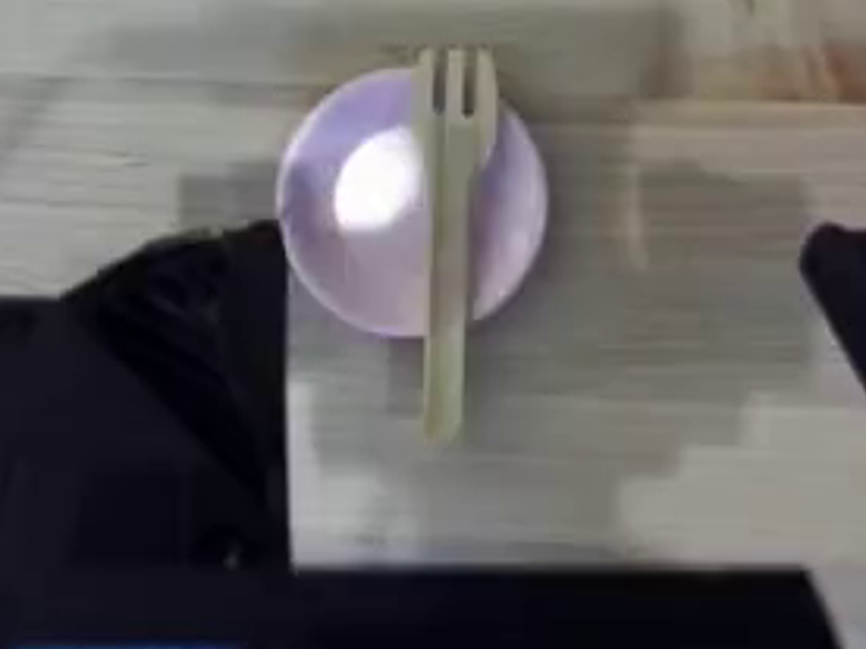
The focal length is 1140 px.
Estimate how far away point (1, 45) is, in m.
0.355
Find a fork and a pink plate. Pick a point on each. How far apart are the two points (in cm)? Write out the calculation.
Fork: at (453, 233), depth ≈ 33.2 cm
Pink plate: at (362, 205), depth ≈ 34.4 cm
Offset across the image ≈ 2.7 cm
Depth offset = 34.4 - 33.2 = 1.2 cm
Distance = √(offset across the image² + depth offset²) = √(2.7² + 1.2²) = 3.0 cm
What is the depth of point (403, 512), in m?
0.351
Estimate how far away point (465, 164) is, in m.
0.330
